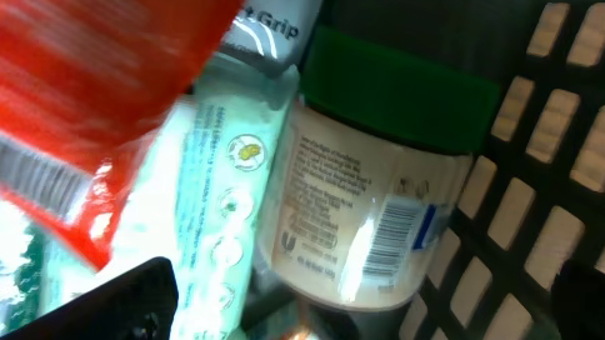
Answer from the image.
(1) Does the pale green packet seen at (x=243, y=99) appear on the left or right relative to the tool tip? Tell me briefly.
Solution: Left.
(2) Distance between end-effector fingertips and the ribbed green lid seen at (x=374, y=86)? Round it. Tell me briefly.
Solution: Estimated at 5 cm.
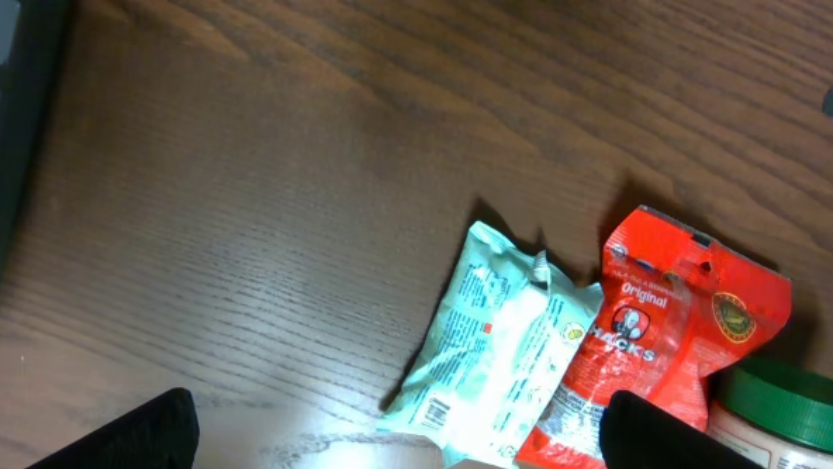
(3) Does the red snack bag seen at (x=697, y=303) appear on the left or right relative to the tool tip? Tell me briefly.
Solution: Right.
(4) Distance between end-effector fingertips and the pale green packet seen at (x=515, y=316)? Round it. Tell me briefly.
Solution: Estimated at 15 cm.
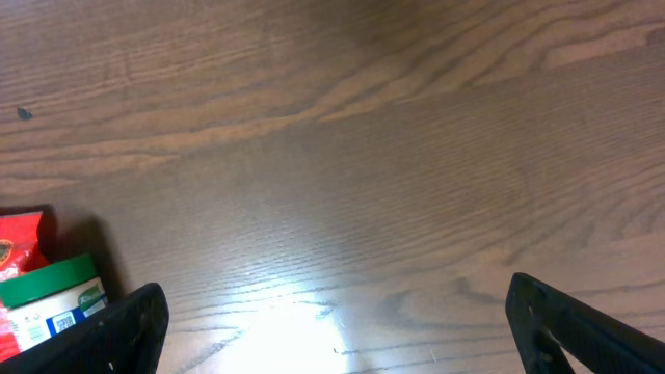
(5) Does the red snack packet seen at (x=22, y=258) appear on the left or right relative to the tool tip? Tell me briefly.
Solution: Left.
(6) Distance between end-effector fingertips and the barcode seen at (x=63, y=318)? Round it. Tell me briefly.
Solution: Estimated at 29 cm.
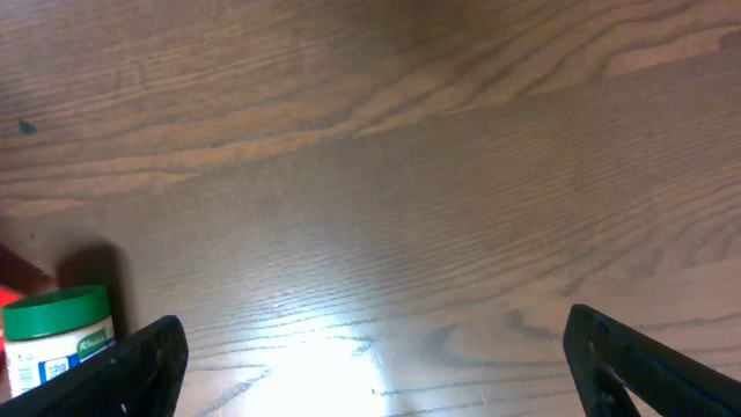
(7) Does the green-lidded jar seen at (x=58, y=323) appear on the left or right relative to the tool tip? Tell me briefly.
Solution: Left.
